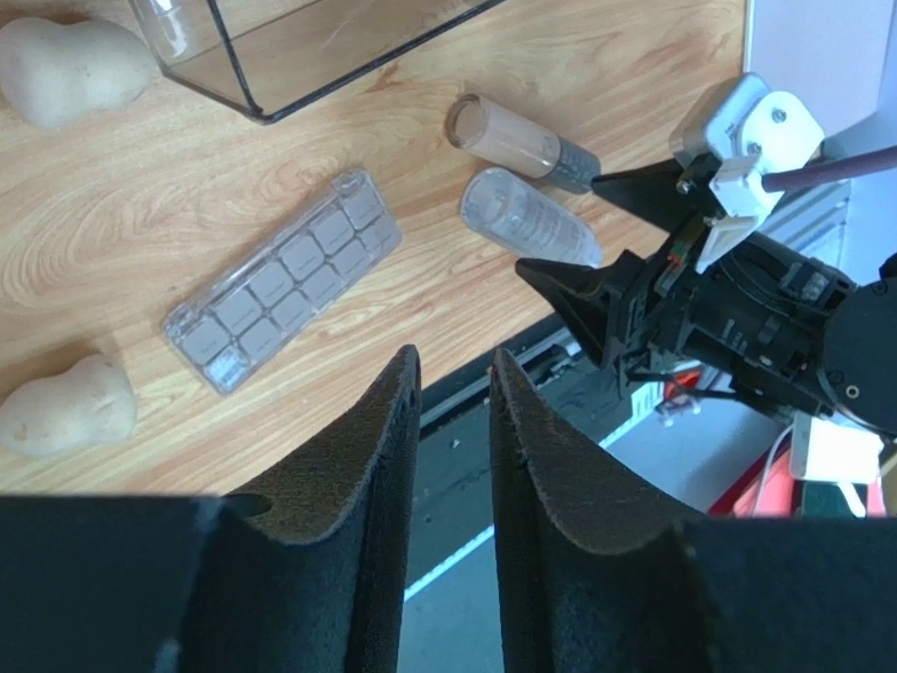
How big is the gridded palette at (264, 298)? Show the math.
True span ≈ 12.8 cm
Edge pixels: (189, 361), (382, 200)
Apparent span = √((382 - 189)² + (361 - 200)²) = 251 px
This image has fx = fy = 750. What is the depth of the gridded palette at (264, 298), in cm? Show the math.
Distance = focal length × true span / apparent span = 750 × 12.8 / 251 = 38.2 cm
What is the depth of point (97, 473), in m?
0.359
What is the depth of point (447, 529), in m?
0.543
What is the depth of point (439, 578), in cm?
55.7
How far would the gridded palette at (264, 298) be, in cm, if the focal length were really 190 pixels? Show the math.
Distance = focal length × true span / apparent span = 190 × 12.8 / 251 = 9.7 cm
